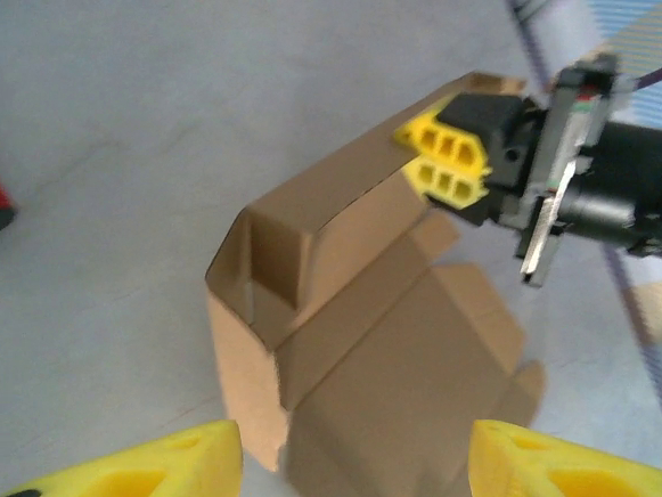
**Given the gripper's current pointing direction, how far ahead of the fingertips is the cardboard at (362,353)?**
8.7 inches

**By how much, and which way, is the cardboard off to the side of the gripper?**
right by 0.3 inches

